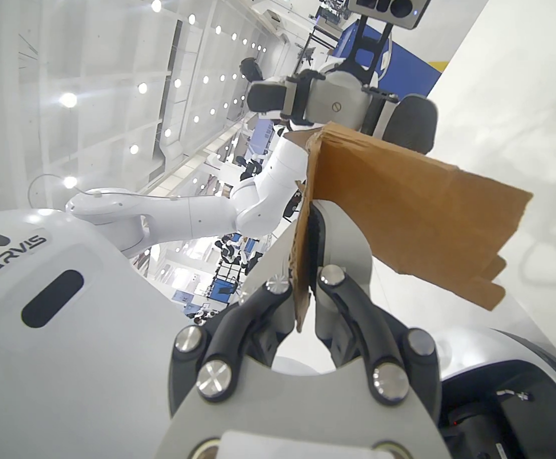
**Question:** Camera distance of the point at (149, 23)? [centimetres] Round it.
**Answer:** Roughly 429 cm

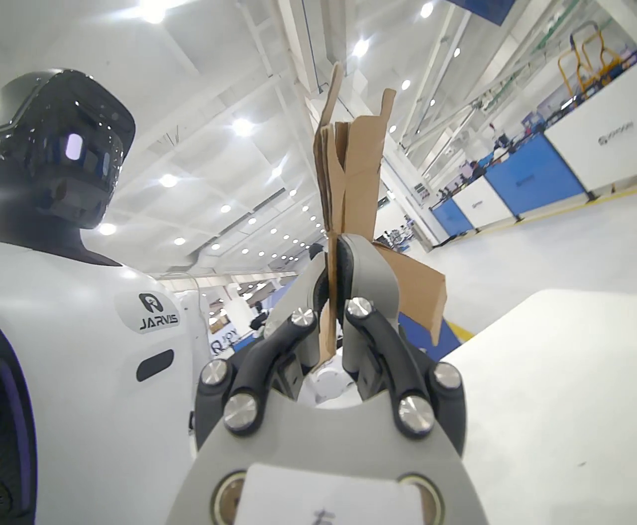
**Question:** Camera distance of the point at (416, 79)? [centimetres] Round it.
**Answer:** Roughly 485 cm

